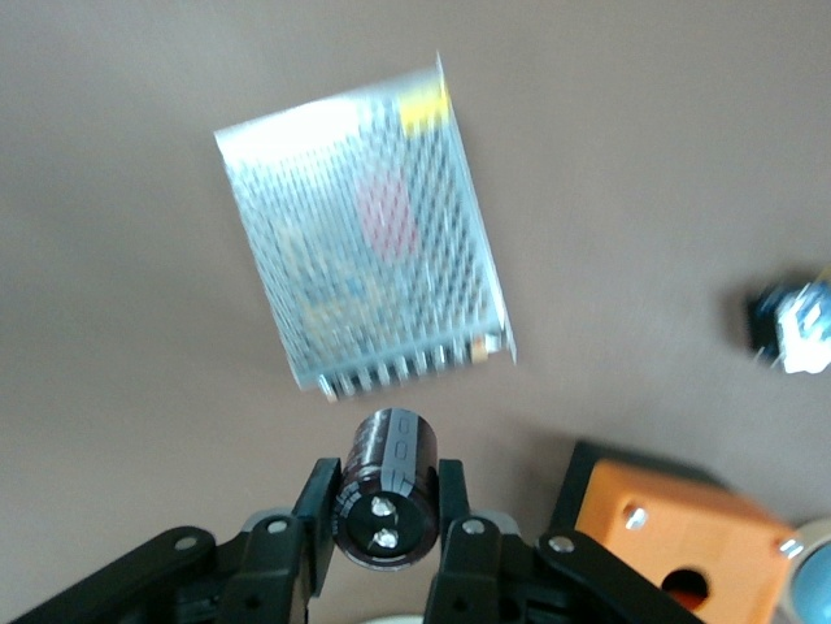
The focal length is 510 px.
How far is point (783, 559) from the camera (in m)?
0.20
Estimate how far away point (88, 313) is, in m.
0.26
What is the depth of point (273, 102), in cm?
24.0
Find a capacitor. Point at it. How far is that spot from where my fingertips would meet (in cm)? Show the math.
Where the fingertips would meet: at (388, 508), depth ≈ 16.4 cm
Capacitor: at (384, 516), depth ≈ 13.6 cm
Forward = object depth - fingertip depth = 13.6 - 16.4 = -2.8 cm
Right of the fingertips ≈ 0.1 cm
Down from the fingertips ≈ -0.9 cm
Straight-line distance = √(forward² + right² + down²) = √((-2.8)² + 0.1² + (-0.9)²) = 2.9 cm
